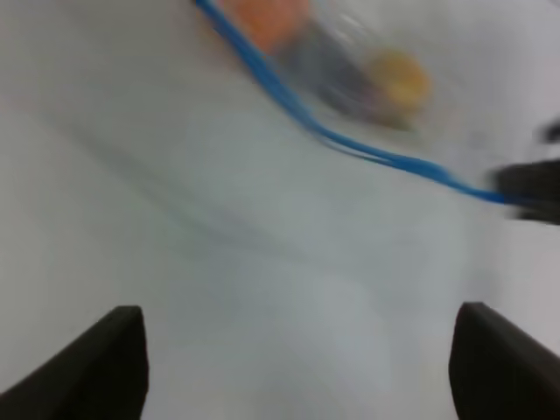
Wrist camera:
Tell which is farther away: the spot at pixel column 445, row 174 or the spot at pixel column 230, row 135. spot at pixel column 445, row 174
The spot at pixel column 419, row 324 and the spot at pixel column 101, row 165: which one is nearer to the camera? spot at pixel column 101, row 165
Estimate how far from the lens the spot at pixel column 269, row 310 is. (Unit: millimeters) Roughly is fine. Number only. 383
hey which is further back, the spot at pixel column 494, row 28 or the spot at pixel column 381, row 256 spot at pixel column 494, row 28
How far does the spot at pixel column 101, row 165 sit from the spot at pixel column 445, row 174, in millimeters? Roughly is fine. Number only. 321
